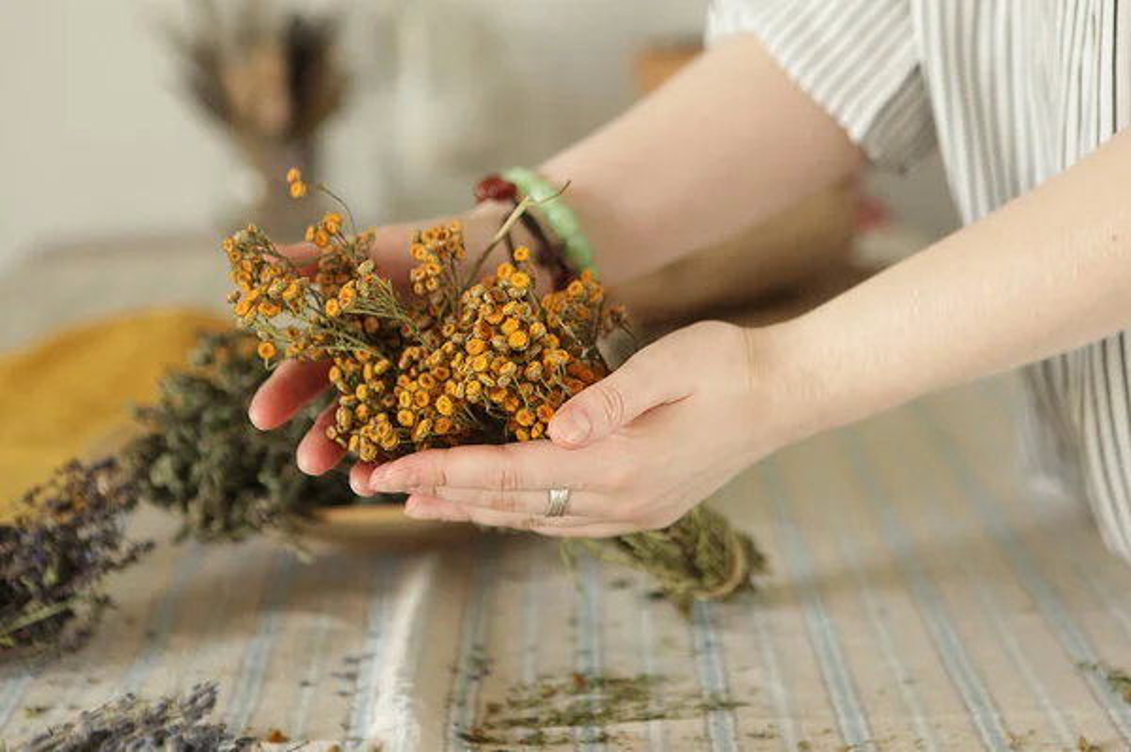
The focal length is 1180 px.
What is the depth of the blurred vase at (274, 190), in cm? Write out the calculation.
Opposite edges: (287, 142), (286, 243)
Actual span ≈ 15.9 cm
Span in pixels = √((287 - 286)² + (243 - 142)²) = 101 px
Depth = focal length · actual span / span in pixels = 1180 · 15.9 / 101 = 185.8 cm
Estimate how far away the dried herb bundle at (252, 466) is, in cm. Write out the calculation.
Opposite edges: (125, 455), (331, 398)
Actual span ≈ 16.4 cm
Span in pixels = √((331 - 125)² + (455 - 398)²) = 214 px
Depth = focal length · actual span / span in pixels = 1180 · 16.4 / 214 = 90.4 cm
